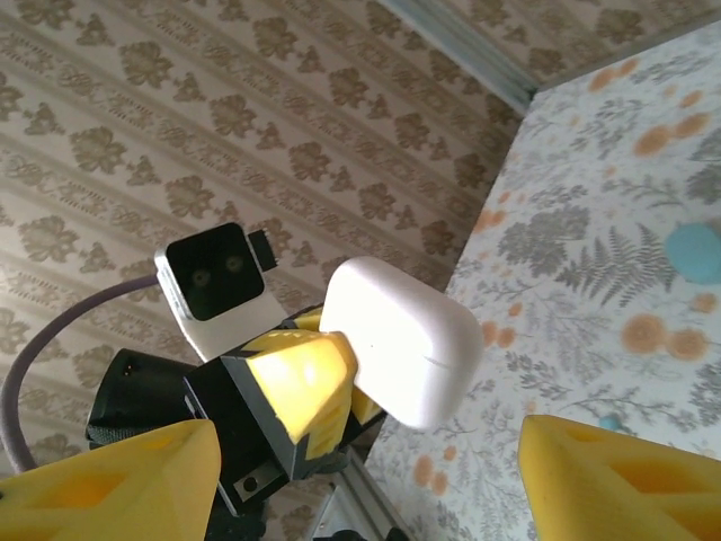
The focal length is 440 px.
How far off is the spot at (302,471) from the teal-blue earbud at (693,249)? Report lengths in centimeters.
38.4 centimeters
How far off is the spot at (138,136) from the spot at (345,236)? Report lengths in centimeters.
34.8 centimeters
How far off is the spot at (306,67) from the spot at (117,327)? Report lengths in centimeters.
49.8 centimeters
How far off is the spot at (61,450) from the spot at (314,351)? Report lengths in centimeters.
68.8 centimeters
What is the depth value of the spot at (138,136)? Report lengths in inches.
24.9 inches
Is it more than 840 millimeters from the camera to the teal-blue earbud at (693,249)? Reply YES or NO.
NO
